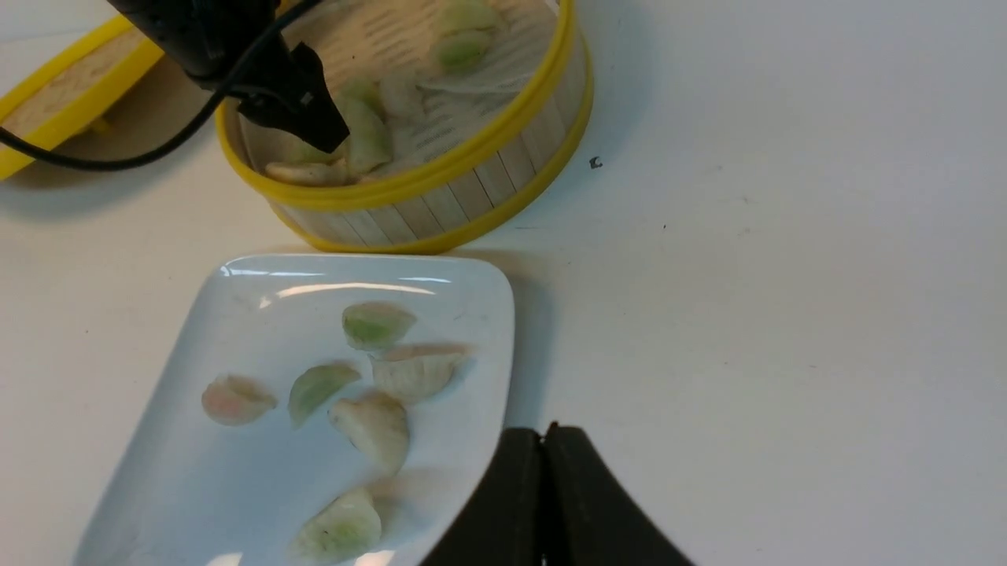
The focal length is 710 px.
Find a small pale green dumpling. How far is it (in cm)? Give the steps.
Pixel: (323, 380)
Edges: (288, 410), (344, 365)
Span in the image = sqrt((344 - 288)^2 + (410 - 365)^2) = 72 px
True span: about 4.3 cm
Depth = focal length * true span / span in the image = 710 * 4.3 / 72 = 42.4 cm
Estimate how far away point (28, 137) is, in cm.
52.3
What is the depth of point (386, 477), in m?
0.393
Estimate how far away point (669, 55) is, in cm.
49.3
